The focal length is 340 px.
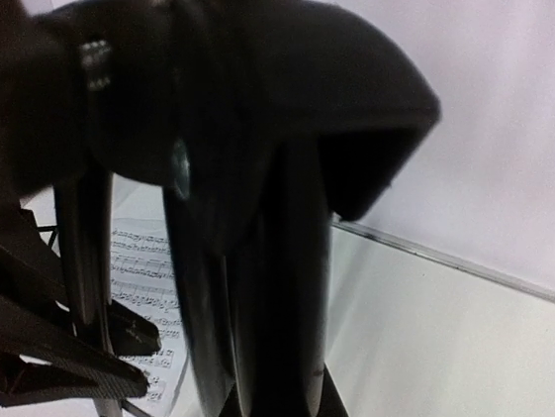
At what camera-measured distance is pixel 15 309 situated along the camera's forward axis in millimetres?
80

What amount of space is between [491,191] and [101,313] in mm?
406

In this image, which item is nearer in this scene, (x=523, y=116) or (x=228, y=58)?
(x=228, y=58)

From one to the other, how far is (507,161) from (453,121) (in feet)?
0.256

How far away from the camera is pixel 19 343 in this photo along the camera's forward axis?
0.079 metres

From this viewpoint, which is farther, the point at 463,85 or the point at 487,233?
the point at 487,233

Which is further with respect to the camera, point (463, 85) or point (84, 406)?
point (84, 406)

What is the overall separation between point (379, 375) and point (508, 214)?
9.85 inches

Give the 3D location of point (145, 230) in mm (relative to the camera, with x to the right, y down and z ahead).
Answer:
(-216, 36, 530)

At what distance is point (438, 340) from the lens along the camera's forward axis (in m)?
0.363

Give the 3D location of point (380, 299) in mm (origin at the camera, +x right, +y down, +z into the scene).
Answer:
(132, 117, 413)

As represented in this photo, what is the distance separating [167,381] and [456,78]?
46.2 centimetres

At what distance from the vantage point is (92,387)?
0.095m

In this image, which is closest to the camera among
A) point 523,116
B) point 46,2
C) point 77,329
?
point 77,329

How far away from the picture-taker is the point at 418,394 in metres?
0.323

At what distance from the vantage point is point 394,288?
42.1 centimetres

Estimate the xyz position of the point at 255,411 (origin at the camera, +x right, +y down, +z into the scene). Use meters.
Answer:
(-0.005, 0.042, 0.062)

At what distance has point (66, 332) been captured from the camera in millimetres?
89

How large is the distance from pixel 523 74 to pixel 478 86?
0.049m

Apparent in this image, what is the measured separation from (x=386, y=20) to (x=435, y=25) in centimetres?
4.9

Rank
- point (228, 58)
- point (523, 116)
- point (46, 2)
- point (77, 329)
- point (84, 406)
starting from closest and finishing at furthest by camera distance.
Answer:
point (228, 58) → point (77, 329) → point (523, 116) → point (84, 406) → point (46, 2)

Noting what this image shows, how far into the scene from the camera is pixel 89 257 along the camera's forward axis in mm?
78

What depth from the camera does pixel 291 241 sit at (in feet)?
0.168
